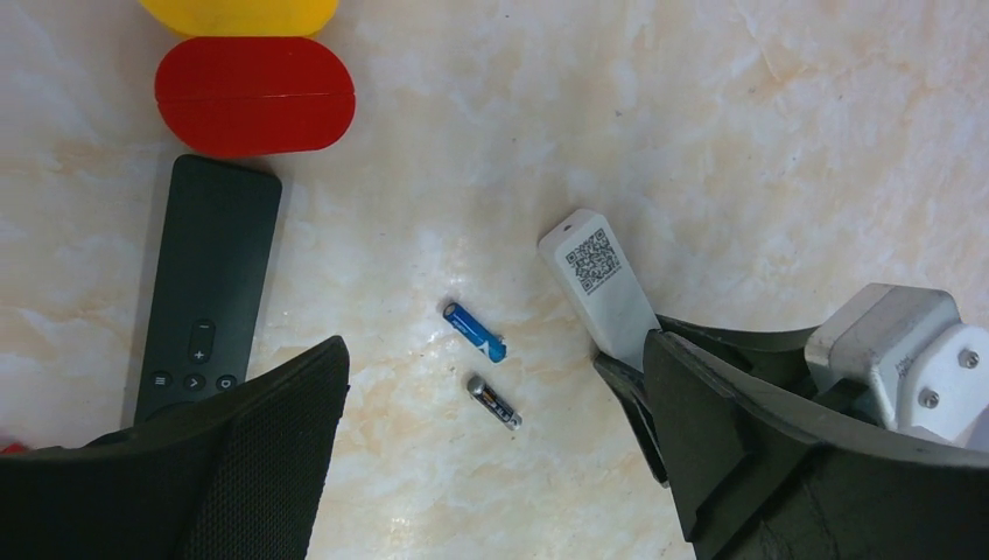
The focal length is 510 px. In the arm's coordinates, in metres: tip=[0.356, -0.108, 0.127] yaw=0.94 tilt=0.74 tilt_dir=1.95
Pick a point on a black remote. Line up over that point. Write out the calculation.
Black remote: at (221, 212)
Where the gripper would land: (403, 265)
Offset right in the picture ≈ -0.074 m
Offset up in the picture ≈ 0.032 m
Picture right, in the arm's axes = (cos(yaw), sin(yaw)) = (cos(0.94), sin(0.94)) = (0.590, 0.808)
Picture up, in the arm's axes = (-sin(yaw), cos(yaw)) = (-0.808, 0.590)
Move = offset right × picture right + offset up × picture up = -0.074 × (0.590, 0.808) + 0.032 × (-0.808, 0.590) = (-0.070, -0.041) m
New position = tip + move = (0.356, -0.108) + (-0.070, -0.041) = (0.286, -0.149) m
Distance to move = √((-0.070)² + (-0.041)²) = 0.081 m
Already lined up (within 0.02 m)? 0.081 ≥ 0.02, so no
